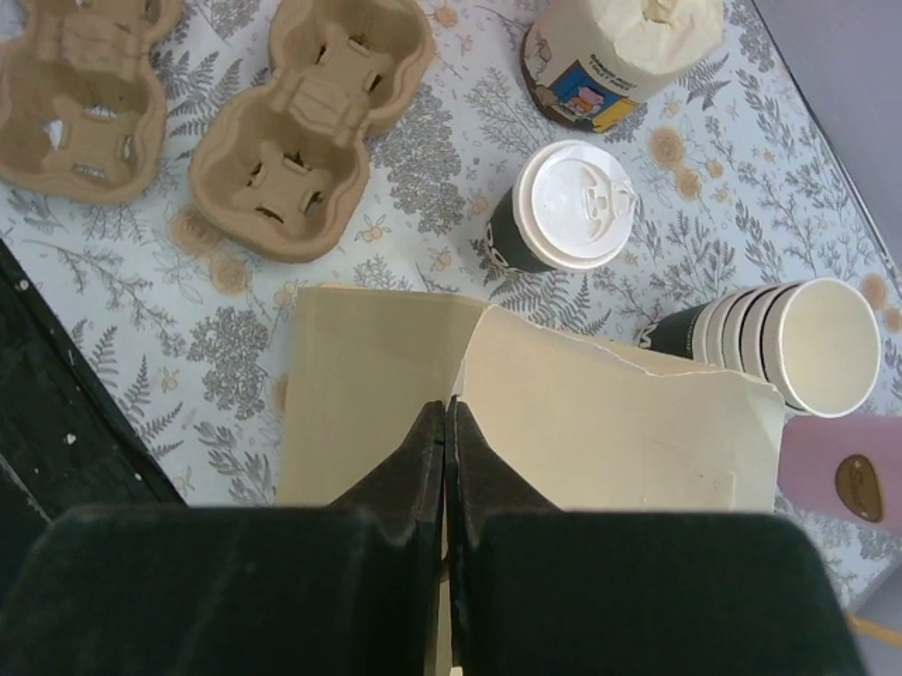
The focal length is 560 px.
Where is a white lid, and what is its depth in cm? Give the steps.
Position in the image: (574, 197)
Edge pixels: (550, 145), (599, 265)
Size in pixels = √((599 − 550)² + (265 − 145)²) = 130 px
Real size ≈ 8.7 cm
Distance from the camera = focal length × real size / size in pixels = 560 × 8.7 / 130 = 37.5 cm
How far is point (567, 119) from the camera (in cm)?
50.0
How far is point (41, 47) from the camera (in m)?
0.358
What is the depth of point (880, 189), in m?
0.589
